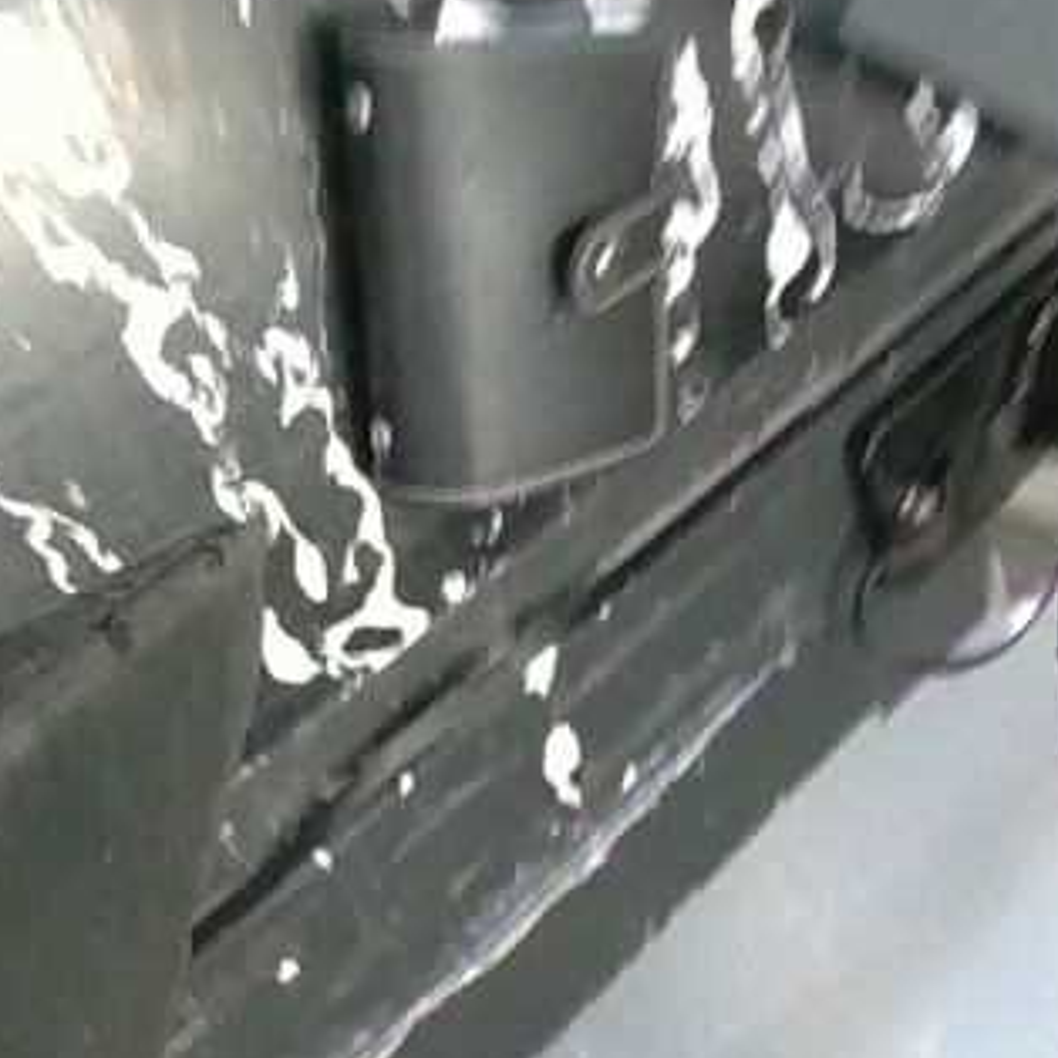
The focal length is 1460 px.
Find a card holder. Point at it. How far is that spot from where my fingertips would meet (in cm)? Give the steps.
Where the fingertips would meet: at (654, 565), depth ~ 14.9 cm
Card holder: at (500, 149), depth ~ 32.2 cm
Ahead = object depth - fingertip depth = 32.2 - 14.9 = 17.3 cm
Right of the fingertips ~ -3.7 cm
Down from the fingertips ~ -7.1 cm
Straight-line distance = sqrt(ahead**2 + right**2 + down**2) = sqrt(17.3**2 + (-3.7)**2 + (-7.1)**2) = 19.1 cm
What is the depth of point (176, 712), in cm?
12.7
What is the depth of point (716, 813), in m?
0.468
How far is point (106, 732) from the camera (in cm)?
11.1
